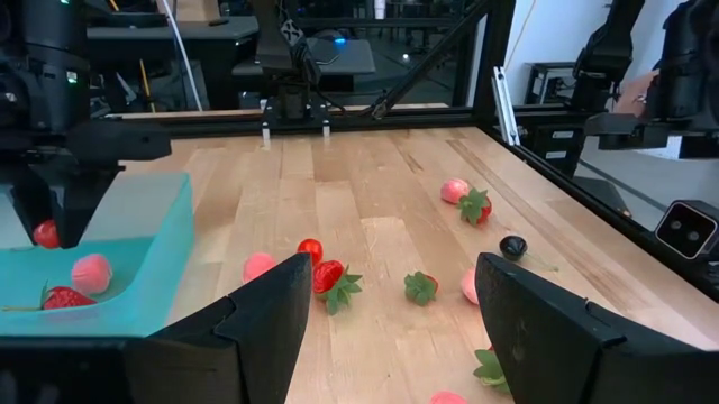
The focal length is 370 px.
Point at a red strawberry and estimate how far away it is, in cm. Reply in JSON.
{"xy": [475, 203], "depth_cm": 39.7}
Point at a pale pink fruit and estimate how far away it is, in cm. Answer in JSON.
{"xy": [455, 186], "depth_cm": 44.1}
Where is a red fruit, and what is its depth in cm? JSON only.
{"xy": [46, 237], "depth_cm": 28.5}
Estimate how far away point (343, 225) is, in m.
0.405
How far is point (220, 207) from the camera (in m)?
0.434
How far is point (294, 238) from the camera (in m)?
0.379
